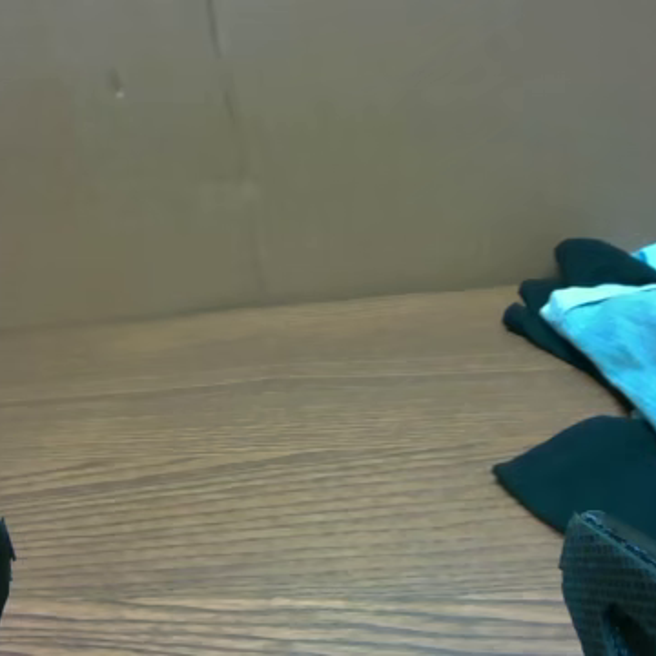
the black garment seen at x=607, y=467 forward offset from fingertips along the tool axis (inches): 8.0
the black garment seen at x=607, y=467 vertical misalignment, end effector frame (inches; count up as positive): -5.6
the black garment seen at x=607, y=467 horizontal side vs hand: right
